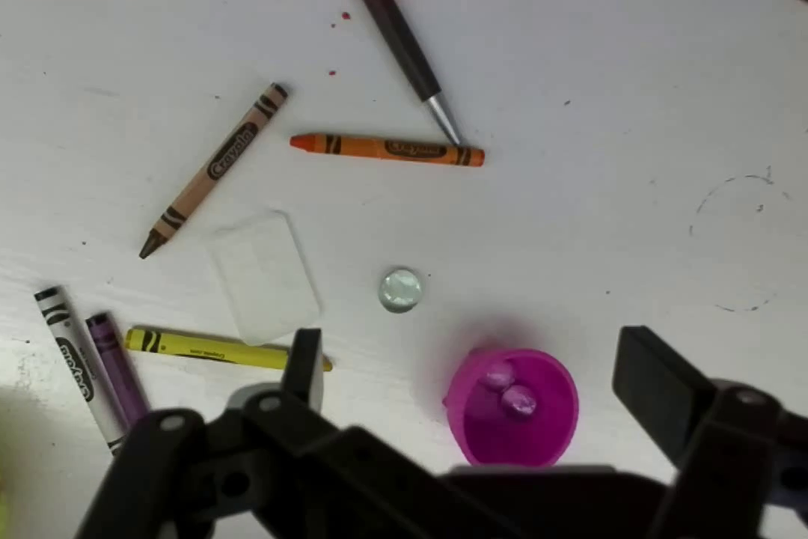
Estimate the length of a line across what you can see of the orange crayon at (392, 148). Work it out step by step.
Physical span ≈ 9.1 cm
Edge pixels: (289, 140), (485, 157)
Span in the image = sqrt((485 - 289)^2 + (157 - 140)^2) = 197 px
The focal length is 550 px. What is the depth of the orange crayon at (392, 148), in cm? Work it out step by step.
Depth = focal length * physical span / span in the image = 550 * 9.1 / 197 = 25.4 cm
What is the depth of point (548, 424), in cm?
26.3
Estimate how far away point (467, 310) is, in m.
0.27
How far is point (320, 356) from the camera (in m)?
0.15
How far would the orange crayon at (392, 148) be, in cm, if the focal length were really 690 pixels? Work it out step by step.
Depth = focal length * physical span / span in the image = 690 * 9.1 / 197 = 31.9 cm
